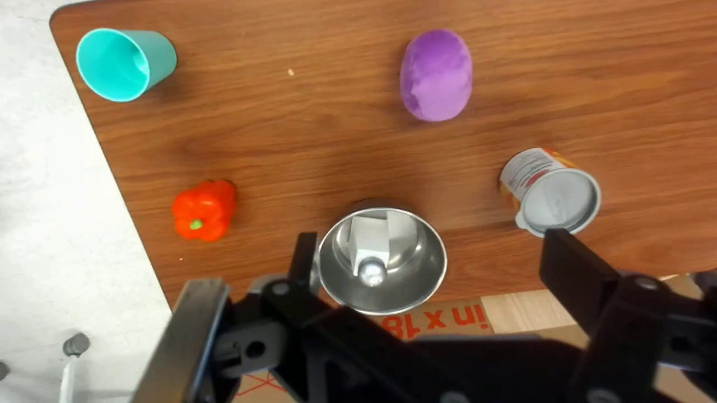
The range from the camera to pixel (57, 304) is 1.337 m.
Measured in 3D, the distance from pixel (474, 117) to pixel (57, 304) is 1.510 m.
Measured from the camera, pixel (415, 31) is 0.341 m away.
